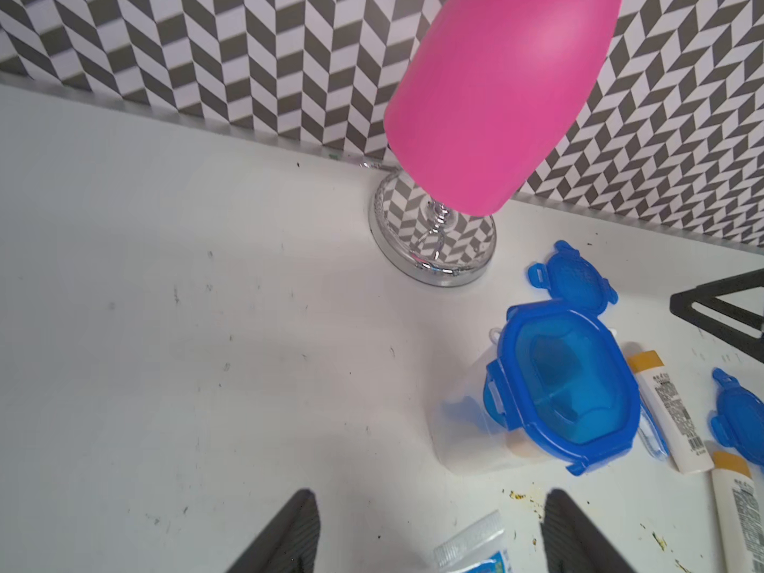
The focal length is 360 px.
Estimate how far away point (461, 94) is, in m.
0.16
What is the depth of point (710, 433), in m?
0.40
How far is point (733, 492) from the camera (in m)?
0.35
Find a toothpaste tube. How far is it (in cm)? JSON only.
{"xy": [472, 556], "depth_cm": 27.1}
